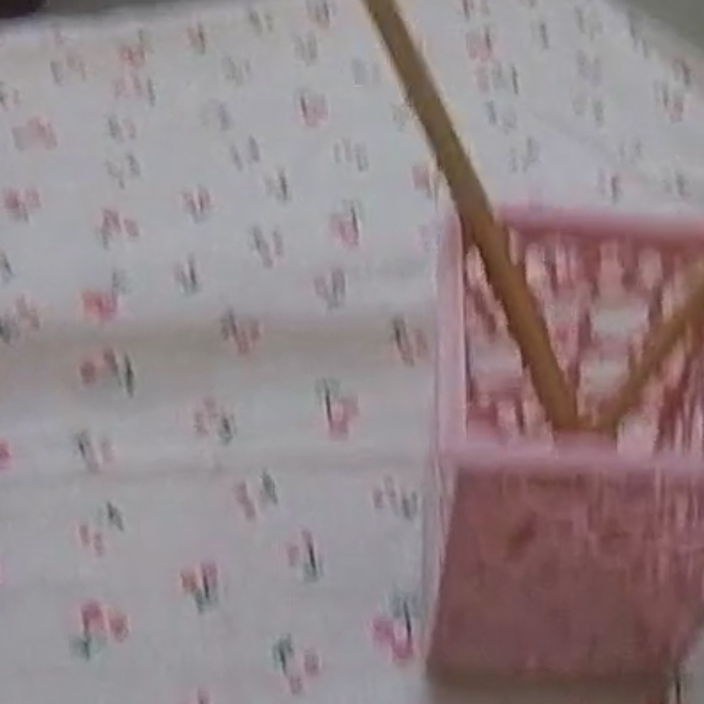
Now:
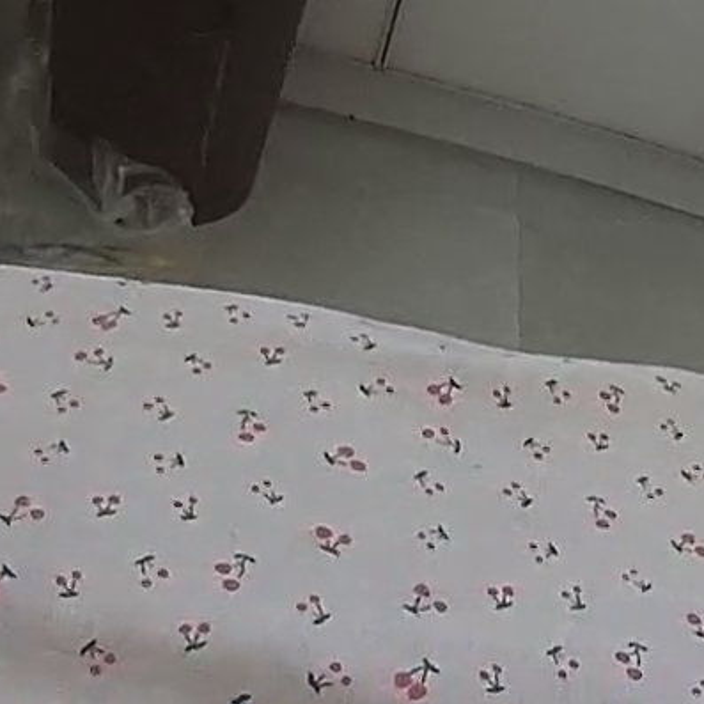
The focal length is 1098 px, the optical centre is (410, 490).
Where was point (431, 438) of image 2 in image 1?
[124, 96]
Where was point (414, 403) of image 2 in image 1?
[105, 72]
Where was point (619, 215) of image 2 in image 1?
out of view
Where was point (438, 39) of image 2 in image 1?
out of view
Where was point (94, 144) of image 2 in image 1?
out of view
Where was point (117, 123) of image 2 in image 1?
out of view
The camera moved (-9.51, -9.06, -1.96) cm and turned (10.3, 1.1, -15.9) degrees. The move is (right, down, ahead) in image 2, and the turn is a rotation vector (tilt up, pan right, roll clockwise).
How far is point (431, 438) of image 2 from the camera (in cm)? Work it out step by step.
Match in image 1: (124, 96)
Lens distortion: too large to triangulate
Depth ≈ 46.0 cm
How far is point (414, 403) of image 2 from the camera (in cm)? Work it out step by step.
Match in image 1: (105, 72)
Lens distortion: too large to triangulate
Depth ≈ 47.0 cm
